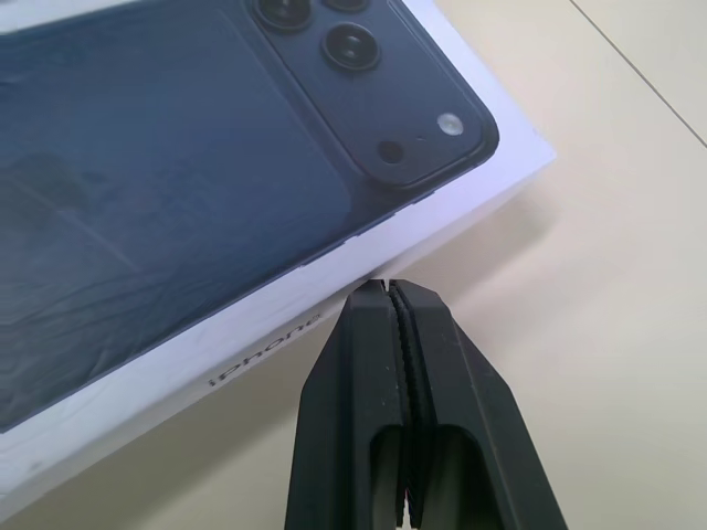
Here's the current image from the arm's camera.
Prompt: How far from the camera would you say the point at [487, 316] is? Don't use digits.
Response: One hundred thirty-five millimetres.

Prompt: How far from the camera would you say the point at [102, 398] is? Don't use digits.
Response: Seventy-eight millimetres.

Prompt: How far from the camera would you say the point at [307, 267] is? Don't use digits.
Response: Ninety millimetres.

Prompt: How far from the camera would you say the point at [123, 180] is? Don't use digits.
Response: Ninety-three millimetres.

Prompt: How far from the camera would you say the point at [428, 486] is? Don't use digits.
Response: Sixty-three millimetres.

